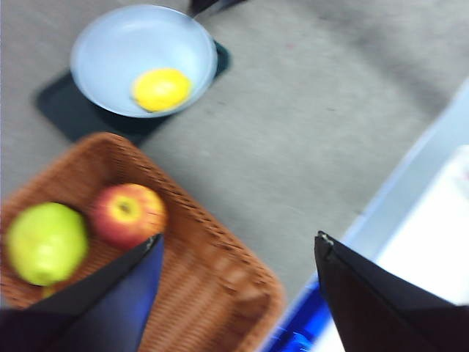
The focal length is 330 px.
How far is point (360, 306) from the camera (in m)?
0.095
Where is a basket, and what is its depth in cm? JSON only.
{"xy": [213, 292], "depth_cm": 38.8}
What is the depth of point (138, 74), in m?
0.516
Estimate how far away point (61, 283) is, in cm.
37.4
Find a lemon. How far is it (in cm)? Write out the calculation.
Position in the image: (161, 88)
Endpoints: (132, 93), (192, 87)
Size in pixels = √((192 - 132)² + (93 - 87)²) = 60 px
Actual size ≈ 8.1 cm
Distance from the camera = focal length × actual size / size in pixels = 330 × 8.1 / 60 = 44.5 cm
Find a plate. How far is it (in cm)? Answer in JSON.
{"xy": [118, 52], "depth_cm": 53.1}
